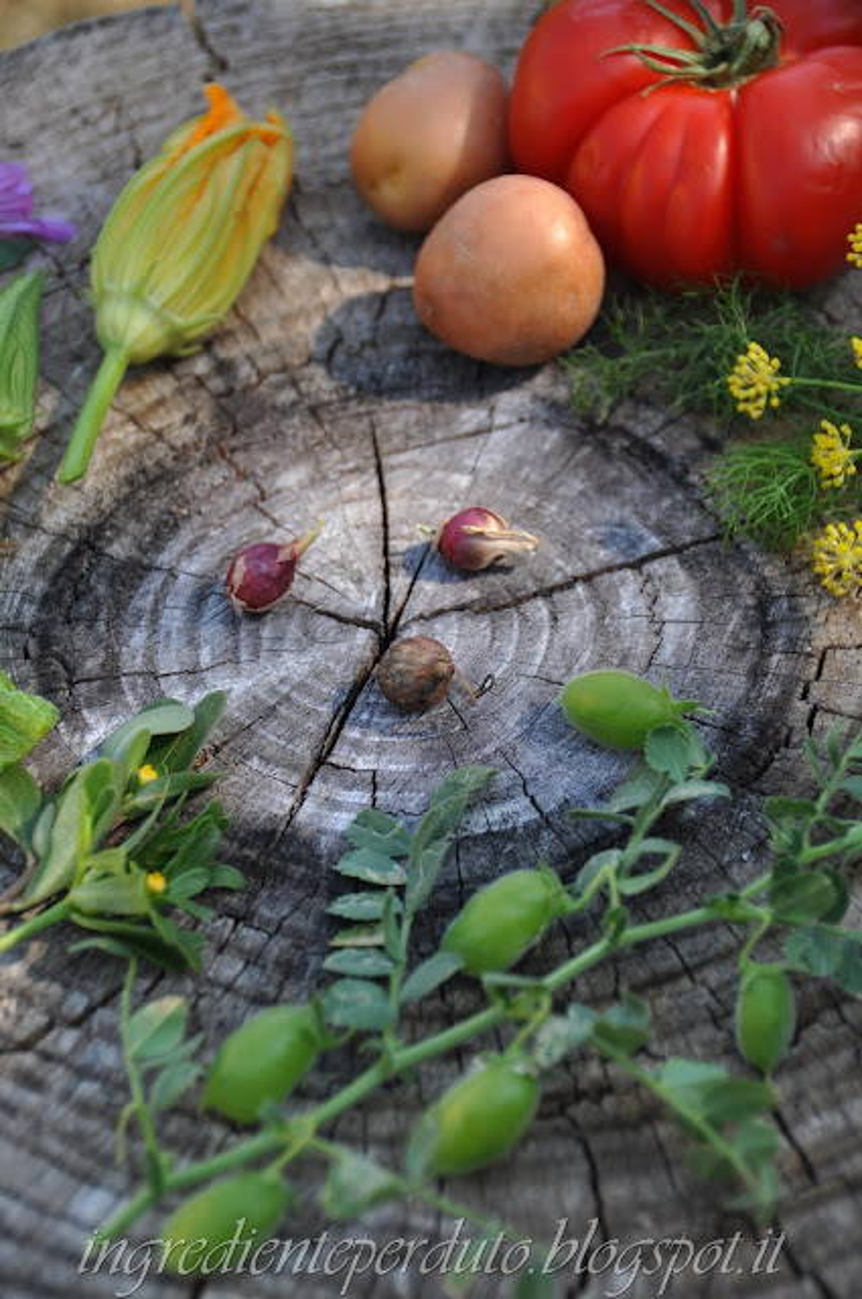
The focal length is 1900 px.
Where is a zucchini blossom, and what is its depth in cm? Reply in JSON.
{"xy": [181, 246], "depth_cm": 45.5}
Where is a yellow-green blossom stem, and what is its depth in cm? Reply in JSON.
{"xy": [94, 415], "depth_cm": 43.2}
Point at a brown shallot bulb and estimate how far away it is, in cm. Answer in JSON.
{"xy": [479, 538], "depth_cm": 41.4}
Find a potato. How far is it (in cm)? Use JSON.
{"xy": [510, 272], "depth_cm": 43.8}
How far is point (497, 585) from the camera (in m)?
0.419
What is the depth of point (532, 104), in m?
0.457
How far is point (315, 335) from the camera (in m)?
0.471
